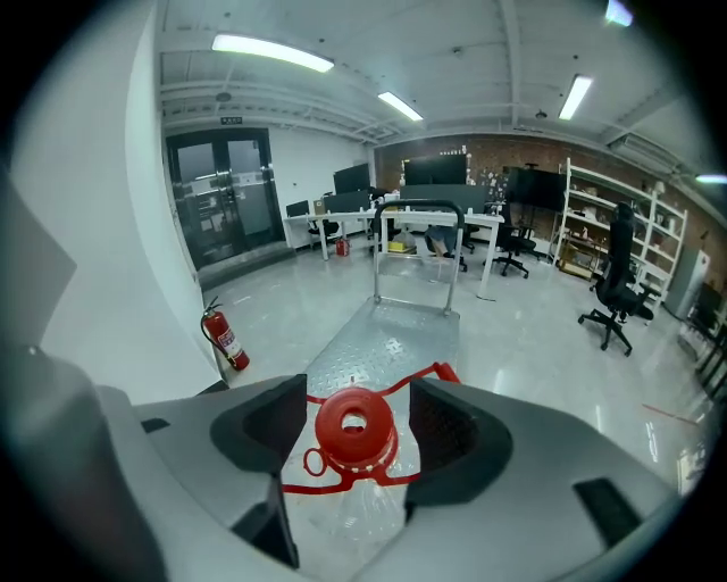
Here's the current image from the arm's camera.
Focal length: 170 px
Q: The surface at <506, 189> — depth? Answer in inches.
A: 44.7 in
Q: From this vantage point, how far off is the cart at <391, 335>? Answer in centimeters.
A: 89.9 cm
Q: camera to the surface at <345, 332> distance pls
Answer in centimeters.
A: 95.1 cm
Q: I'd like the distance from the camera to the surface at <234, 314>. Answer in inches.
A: 60.4 in
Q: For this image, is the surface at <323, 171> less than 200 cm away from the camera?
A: no
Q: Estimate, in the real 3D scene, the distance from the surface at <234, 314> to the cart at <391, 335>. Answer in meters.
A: 1.596 m
